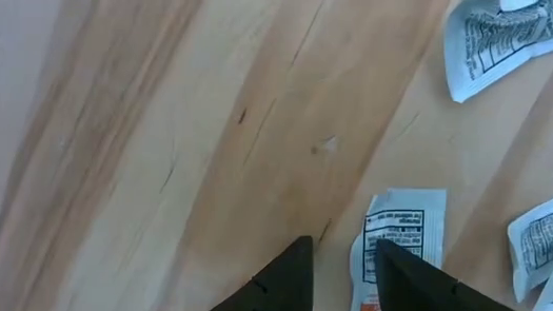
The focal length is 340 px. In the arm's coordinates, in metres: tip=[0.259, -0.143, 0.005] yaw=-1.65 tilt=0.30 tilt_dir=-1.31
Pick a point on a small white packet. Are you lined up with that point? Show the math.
Small white packet: pixel (406, 214)
Spot straight below the gripper: (340, 247)
Error right in the picture ≈ 0.022 m
Error up in the picture ≈ 0.010 m
Picture right, in the arm's axes = (cos(yaw), sin(yaw)) = (cos(-1.65), sin(-1.65)) = (-0.079, -0.997)
Picture up, in the arm's axes = (-sin(yaw), cos(yaw)) = (0.997, -0.079)
Move = error right * picture right + error up * picture up = 0.022 * (-0.079, -0.997) + 0.010 * (0.997, -0.079) = (0.008, -0.023) m
New position = tip + move = (0.259, -0.143) + (0.008, -0.023) = (0.267, -0.166) m
Distance to move = sqrt(0.008^2 + (-0.023)^2) = 0.024 m
Lined up (within 0.02 m)? 0.024 >= 0.02, so no
